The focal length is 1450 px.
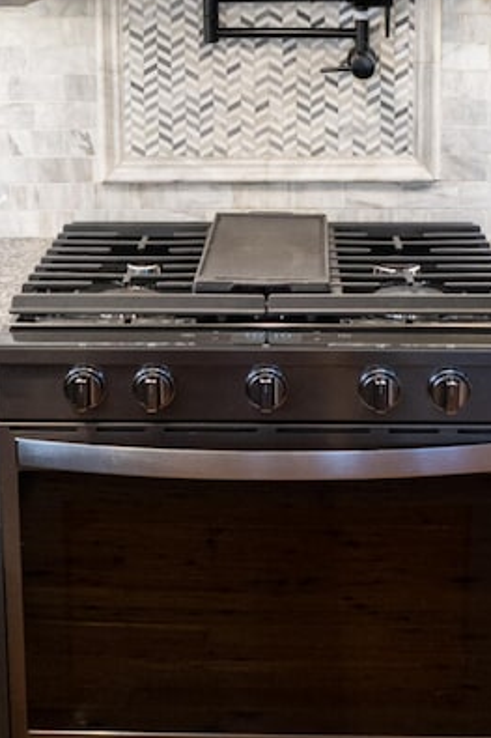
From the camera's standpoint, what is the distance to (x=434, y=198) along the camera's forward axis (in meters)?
2.73

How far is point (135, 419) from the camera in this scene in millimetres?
2159

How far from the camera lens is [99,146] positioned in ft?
8.90

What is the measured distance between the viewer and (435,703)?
228 centimetres

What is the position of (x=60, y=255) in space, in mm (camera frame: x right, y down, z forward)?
(-315, -194, 2472)

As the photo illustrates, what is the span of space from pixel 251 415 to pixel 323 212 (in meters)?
0.69

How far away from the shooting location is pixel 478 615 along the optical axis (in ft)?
7.35

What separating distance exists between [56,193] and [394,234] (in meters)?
0.66

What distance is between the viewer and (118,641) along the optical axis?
2.28 meters

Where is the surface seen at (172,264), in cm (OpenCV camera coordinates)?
(-12, -17, 241)

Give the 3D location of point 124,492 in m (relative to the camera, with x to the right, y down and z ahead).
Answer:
(-0.18, 0.18, 2.19)

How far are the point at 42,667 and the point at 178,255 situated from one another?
0.70 m

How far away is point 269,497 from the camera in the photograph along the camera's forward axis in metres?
2.18

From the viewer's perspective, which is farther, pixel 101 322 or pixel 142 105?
pixel 142 105

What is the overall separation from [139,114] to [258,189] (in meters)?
0.27

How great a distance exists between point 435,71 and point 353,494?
35.0 inches

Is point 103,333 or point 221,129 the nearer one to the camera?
point 103,333

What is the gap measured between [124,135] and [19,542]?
86cm

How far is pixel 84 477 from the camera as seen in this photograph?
2.19m

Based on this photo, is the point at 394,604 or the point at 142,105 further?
the point at 142,105

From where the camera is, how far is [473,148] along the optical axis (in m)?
2.70
